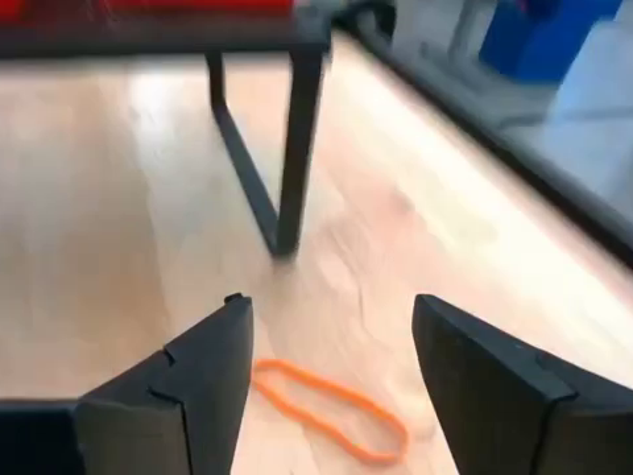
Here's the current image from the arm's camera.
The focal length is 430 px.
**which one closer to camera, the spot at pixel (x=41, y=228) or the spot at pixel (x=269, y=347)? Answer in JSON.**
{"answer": "spot at pixel (x=269, y=347)"}

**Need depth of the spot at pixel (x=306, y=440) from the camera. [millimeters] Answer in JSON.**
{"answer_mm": 188}

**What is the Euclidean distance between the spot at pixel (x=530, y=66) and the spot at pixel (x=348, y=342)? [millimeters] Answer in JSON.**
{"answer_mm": 3241}

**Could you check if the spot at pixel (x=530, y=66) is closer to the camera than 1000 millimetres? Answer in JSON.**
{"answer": false}

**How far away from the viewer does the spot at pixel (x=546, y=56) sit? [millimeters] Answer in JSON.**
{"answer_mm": 2855}

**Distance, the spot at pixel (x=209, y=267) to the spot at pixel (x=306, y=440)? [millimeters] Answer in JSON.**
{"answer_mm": 116}

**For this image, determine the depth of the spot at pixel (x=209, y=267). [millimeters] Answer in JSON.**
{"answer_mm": 255}

